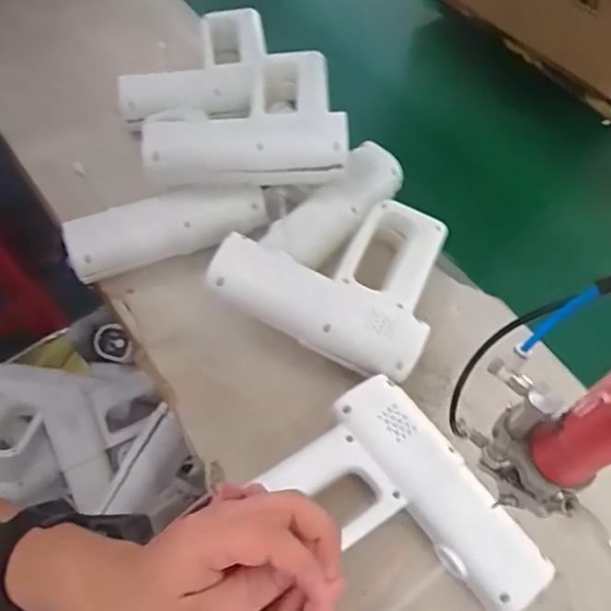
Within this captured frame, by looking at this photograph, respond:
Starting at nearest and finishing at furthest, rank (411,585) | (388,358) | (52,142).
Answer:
1. (411,585)
2. (388,358)
3. (52,142)

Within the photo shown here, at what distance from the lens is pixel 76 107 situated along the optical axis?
72.2 centimetres

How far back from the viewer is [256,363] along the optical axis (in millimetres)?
572

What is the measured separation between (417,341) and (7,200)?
2.379 ft

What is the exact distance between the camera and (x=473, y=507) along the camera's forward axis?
0.449 meters

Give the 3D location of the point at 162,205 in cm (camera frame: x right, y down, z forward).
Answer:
(-15.2, -10.6, 59.6)

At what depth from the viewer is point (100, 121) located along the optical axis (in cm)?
72.2

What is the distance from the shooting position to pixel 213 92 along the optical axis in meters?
0.698

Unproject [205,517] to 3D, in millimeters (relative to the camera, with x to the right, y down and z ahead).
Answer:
(-54, 114, 303)

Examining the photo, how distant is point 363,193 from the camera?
0.615 meters

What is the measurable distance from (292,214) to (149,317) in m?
0.189

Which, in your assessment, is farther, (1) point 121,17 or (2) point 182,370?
(1) point 121,17

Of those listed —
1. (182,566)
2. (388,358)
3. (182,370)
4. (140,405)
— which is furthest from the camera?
(140,405)

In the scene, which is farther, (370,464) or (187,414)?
(187,414)

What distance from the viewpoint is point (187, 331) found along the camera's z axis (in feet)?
1.932

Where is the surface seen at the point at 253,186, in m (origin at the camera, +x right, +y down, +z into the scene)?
(-0.056, -0.128, 0.606)

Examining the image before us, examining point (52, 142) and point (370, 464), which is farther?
point (52, 142)

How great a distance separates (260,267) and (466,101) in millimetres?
678

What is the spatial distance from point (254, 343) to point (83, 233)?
8.19 inches

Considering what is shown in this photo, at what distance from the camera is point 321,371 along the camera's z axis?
21.94 inches

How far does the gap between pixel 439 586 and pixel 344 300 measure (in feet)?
0.842

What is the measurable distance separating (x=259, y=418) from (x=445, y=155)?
0.760m

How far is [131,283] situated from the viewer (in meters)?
0.610
